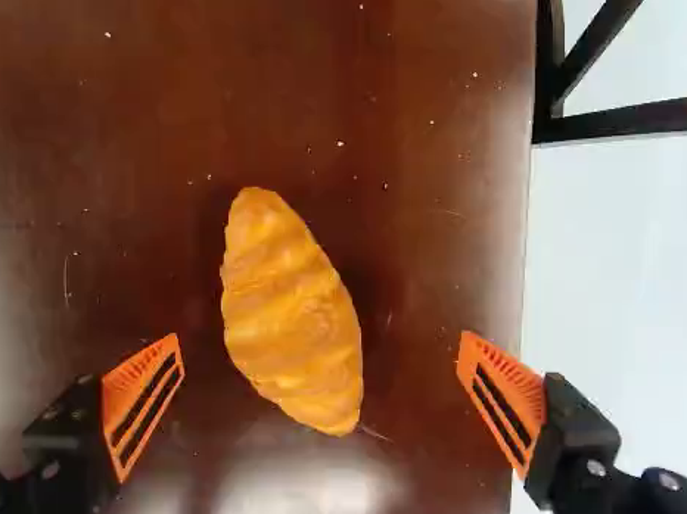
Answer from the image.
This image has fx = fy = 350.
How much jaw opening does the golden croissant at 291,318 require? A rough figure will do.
about 6 cm
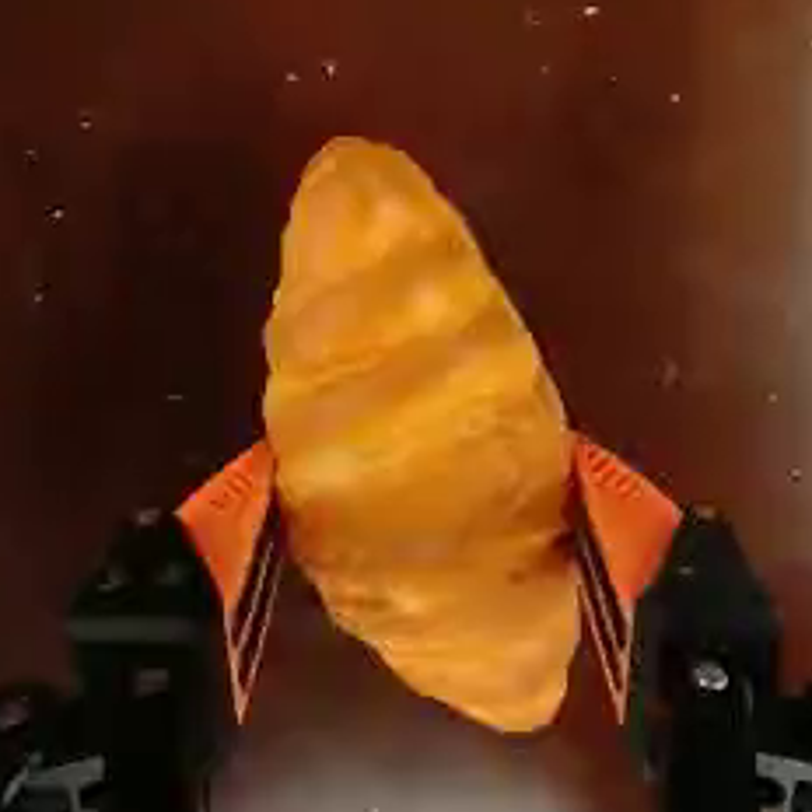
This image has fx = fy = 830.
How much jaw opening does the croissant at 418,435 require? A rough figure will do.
about 6 cm
